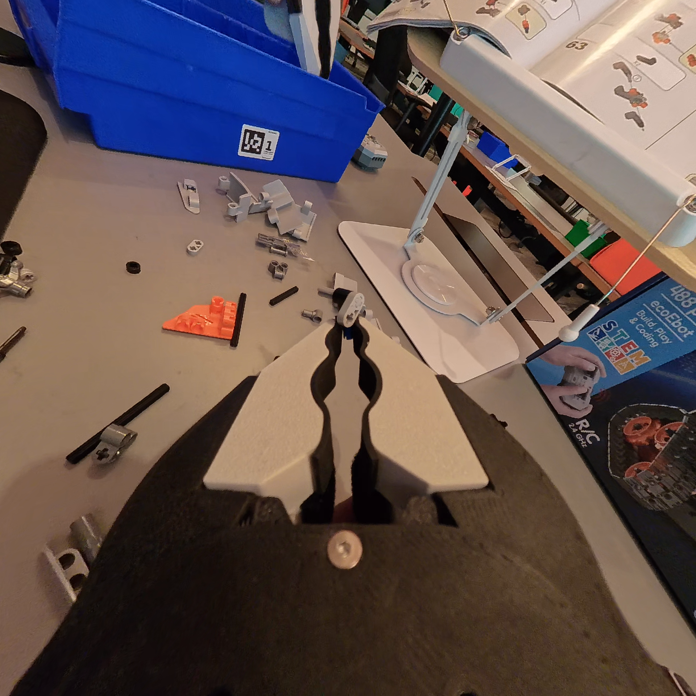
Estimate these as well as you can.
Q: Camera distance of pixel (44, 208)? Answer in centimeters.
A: 18.5 cm
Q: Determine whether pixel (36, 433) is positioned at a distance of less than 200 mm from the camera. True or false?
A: true
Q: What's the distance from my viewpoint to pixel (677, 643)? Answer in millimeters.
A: 202 mm
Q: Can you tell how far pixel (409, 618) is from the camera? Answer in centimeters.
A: 4.2 cm
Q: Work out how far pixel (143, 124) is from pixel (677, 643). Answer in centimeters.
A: 55.7 cm
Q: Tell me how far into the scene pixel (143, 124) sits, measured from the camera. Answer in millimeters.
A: 241 mm
